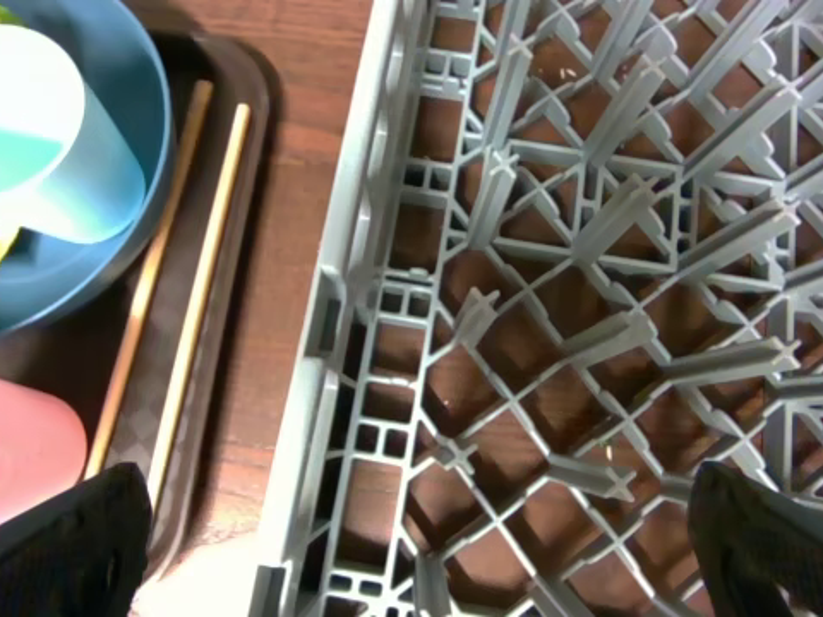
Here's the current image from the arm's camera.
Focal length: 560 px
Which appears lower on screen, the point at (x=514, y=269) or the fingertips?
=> the fingertips
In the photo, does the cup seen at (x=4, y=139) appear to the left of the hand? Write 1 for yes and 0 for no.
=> 1
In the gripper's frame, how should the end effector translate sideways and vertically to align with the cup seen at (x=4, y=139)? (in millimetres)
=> left: 194 and up: 34
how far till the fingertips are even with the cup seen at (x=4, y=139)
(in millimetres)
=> 199
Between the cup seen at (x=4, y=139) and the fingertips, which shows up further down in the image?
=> the fingertips
